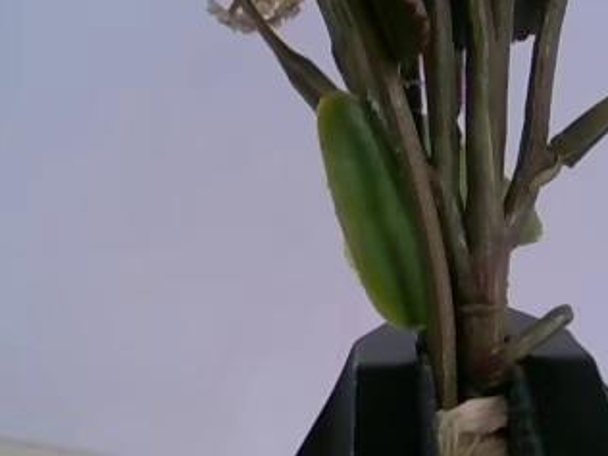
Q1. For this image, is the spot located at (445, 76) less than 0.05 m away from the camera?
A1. no

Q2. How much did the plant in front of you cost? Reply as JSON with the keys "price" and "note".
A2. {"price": null, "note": "The price can't be told from the photo."}

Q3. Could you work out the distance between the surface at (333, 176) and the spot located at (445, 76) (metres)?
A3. 0.016

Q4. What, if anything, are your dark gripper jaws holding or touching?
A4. A bundle of plant stems

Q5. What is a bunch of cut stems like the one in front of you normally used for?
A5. Decoration

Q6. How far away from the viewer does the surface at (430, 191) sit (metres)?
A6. 0.080

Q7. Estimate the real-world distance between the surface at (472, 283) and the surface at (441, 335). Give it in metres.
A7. 0.007

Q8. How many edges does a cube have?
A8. A cube has 12 edges.

